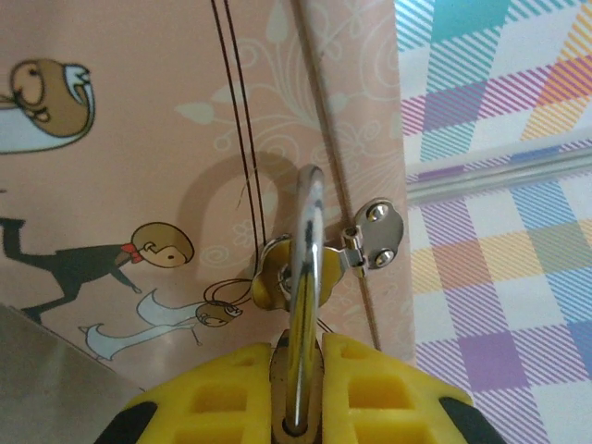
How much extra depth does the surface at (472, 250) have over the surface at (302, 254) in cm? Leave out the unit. 62.8
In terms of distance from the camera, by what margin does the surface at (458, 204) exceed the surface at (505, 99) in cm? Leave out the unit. 17.9
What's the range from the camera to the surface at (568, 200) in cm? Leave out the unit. 69.0
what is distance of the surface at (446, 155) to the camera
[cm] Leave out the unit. 68.3
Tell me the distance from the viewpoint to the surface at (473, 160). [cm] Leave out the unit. 70.3
